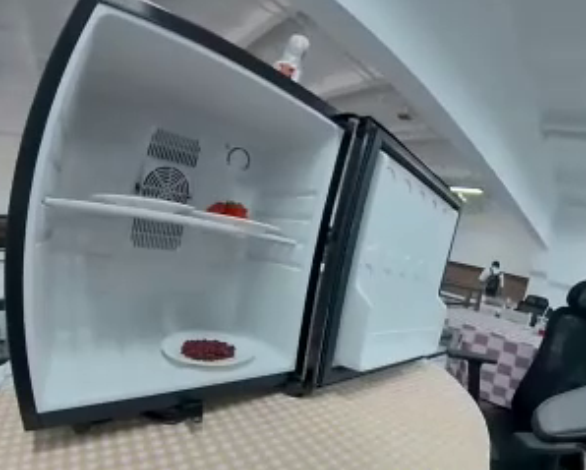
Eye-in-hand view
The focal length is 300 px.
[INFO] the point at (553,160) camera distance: 348.1cm
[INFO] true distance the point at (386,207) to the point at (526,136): 361.5cm
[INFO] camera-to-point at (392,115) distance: 405.2cm
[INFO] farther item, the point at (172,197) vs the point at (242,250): the point at (242,250)
